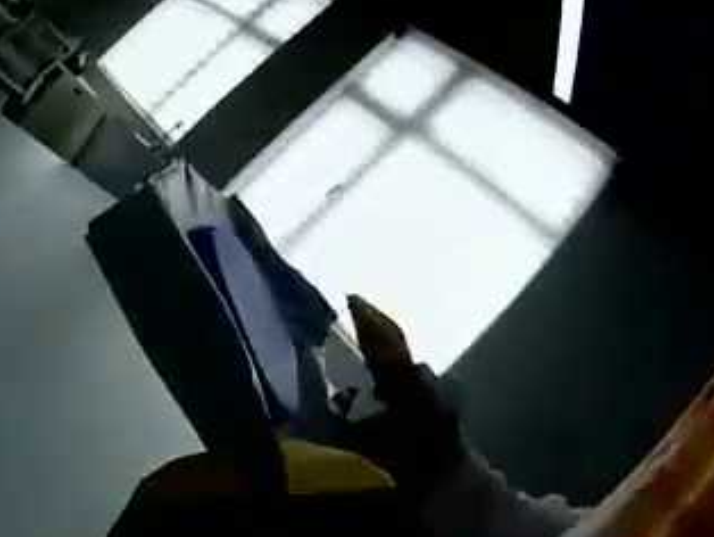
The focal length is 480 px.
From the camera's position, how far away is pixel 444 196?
8.608ft

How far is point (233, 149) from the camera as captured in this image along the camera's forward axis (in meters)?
2.992

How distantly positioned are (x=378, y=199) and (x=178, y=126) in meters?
1.608

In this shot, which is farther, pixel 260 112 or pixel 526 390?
pixel 260 112

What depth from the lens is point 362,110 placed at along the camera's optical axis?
295.5 centimetres

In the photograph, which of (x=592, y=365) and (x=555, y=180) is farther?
(x=555, y=180)

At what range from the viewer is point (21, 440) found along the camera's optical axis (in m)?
0.307

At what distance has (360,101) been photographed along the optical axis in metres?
2.985

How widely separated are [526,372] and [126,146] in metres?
1.960

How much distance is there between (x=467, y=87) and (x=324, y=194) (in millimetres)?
1143

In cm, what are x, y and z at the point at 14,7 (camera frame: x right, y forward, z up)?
(-230.6, 234.8, 181.3)

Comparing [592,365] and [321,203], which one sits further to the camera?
[321,203]

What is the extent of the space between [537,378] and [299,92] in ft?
7.500

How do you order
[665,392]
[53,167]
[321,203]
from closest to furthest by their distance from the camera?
1. [53,167]
2. [665,392]
3. [321,203]

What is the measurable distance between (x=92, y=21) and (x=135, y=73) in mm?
1301

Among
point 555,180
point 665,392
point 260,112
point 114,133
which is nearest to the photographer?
point 114,133

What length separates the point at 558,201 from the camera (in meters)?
2.438

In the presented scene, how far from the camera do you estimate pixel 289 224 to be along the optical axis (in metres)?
2.781

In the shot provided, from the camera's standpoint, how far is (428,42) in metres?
3.051

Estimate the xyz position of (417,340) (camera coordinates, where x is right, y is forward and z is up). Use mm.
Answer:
(307, 2388, -357)

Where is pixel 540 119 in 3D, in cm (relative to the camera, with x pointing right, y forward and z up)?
(111.9, 263.4, 84.8)

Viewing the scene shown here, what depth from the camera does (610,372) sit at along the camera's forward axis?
2065 millimetres

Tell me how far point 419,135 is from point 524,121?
0.648 metres
